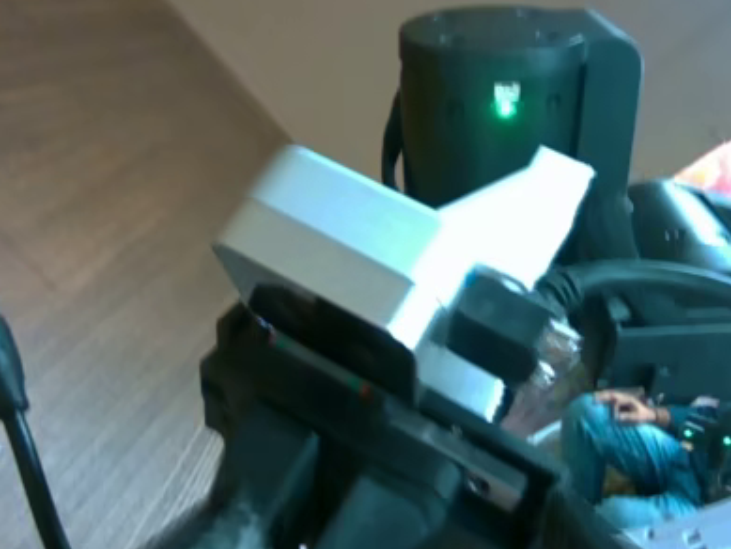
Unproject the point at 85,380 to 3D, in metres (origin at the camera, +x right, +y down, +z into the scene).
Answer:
(-0.168, 0.064, 0.375)

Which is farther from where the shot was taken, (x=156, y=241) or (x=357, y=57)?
(x=357, y=57)

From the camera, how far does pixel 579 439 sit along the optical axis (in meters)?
1.609

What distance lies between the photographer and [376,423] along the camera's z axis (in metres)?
0.124

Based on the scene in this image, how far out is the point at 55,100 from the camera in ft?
1.641

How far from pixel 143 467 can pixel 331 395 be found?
28.8 cm

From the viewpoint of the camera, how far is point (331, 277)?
0.335 ft

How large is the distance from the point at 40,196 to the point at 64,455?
0.615 feet

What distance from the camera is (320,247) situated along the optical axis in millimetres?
103

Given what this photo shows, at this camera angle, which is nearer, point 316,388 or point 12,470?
point 316,388

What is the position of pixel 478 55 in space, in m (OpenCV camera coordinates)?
(0.029, -0.056, 0.157)

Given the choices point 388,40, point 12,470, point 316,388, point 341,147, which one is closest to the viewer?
point 316,388

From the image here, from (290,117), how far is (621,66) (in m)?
0.684

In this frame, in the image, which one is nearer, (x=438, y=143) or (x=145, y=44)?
(x=438, y=143)

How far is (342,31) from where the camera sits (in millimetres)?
759

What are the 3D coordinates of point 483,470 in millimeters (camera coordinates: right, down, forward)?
(24, 40, 123)

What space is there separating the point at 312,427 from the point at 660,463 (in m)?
1.612

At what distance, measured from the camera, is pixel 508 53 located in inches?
6.18

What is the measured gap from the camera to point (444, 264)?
10.0cm

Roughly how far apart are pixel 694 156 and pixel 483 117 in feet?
2.400

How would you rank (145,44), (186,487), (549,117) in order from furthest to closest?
(145,44) > (186,487) > (549,117)

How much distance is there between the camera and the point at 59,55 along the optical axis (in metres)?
0.538

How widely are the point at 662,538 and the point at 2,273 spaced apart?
1.420ft
